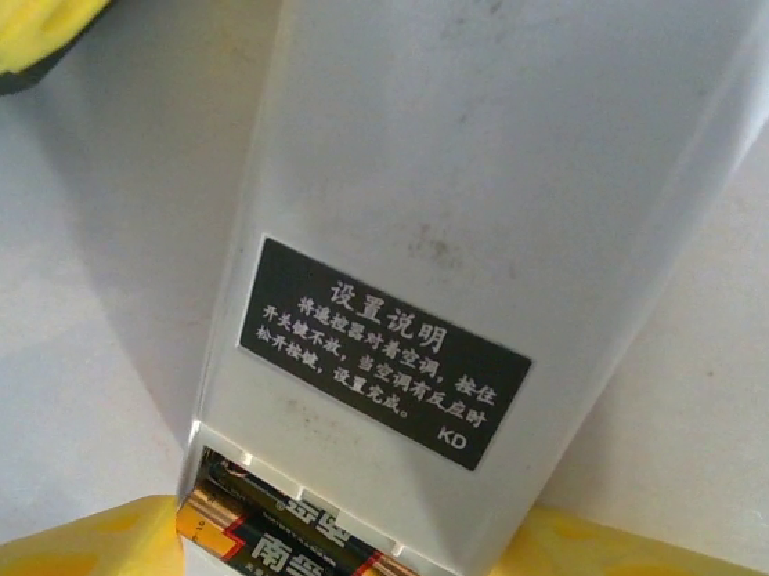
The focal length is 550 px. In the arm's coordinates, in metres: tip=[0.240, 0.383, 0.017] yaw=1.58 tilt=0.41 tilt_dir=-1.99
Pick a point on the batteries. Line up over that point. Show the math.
Batteries: at (311, 567)
Going straight down, the gripper lands at: (345, 525)
Error right in the picture ~ 0.000 m
Error up in the picture ~ 0.001 m
Picture right, in the arm's axes = (cos(yaw), sin(yaw)) = (cos(1.58), sin(1.58)) = (-0.009, 1.000)
Picture up, in the arm's axes = (-sin(yaw), cos(yaw)) = (-1.000, -0.009)
Move = error right * picture right + error up * picture up = 0.000 * (-0.009, 1.000) + 0.001 * (-1.000, -0.009) = (-0.001, 0.000) m
New position = tip + move = (0.240, 0.383) + (-0.001, 0.000) = (0.239, 0.383) m
Length of the move = sqrt((-0.001)**2 + 0.000**2) = 0.001 m
Already lined up (within 0.02 m)? 0.001 < 0.02, so yes
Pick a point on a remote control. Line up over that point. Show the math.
Remote control: at (451, 206)
Going straight down, the gripper lands at: (345, 525)
Error right in the picture ~ 0.018 m
Error up in the picture ~ 0.055 m
Picture right, in the arm's axes = (cos(yaw), sin(yaw)) = (cos(1.58), sin(1.58)) = (-0.009, 1.000)
Picture up, in the arm's axes = (-sin(yaw), cos(yaw)) = (-1.000, -0.009)
Move = error right * picture right + error up * picture up = 0.018 * (-0.009, 1.000) + 0.055 * (-1.000, -0.009) = (-0.055, 0.018) m
New position = tip + move = (0.240, 0.383) + (-0.055, 0.018) = (0.185, 0.401) m
Length of the move = sqrt((-0.055)**2 + 0.018**2) = 0.058 m
Already lined up (within 0.02 m)? 0.058 >= 0.02, so no
